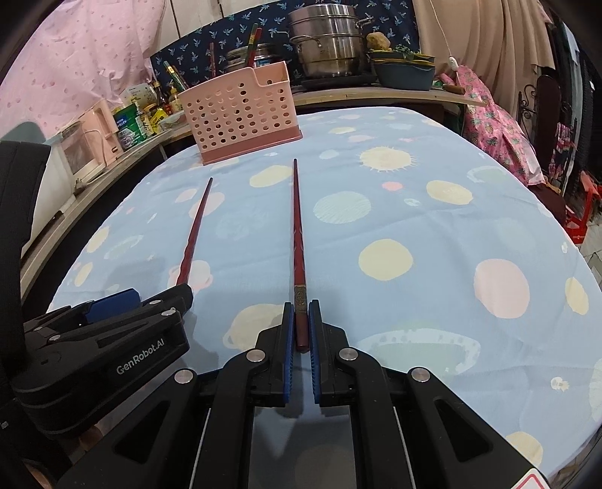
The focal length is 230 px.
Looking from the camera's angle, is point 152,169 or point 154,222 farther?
point 152,169

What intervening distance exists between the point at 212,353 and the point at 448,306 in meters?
0.137

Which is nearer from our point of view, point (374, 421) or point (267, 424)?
point (374, 421)

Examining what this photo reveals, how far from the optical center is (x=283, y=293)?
0.468ft

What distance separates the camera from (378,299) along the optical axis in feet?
0.408

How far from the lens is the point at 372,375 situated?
0.207ft

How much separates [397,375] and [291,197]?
185 millimetres

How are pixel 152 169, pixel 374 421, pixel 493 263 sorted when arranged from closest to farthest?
pixel 374 421, pixel 493 263, pixel 152 169

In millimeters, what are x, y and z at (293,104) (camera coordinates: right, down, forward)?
(-15, -242, 325)

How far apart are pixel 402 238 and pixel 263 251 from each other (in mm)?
101

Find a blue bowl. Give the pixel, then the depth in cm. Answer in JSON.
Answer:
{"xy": [405, 70], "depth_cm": 52.2}

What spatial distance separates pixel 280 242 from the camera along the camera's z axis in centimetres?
17.7

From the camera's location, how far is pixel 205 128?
0.329 metres

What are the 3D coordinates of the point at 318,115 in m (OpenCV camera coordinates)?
(0.038, -0.328, 0.487)

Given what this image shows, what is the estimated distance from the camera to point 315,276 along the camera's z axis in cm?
14.7

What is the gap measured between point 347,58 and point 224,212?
0.794 m

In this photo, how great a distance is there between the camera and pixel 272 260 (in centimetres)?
16.5

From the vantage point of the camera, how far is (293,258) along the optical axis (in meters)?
0.163
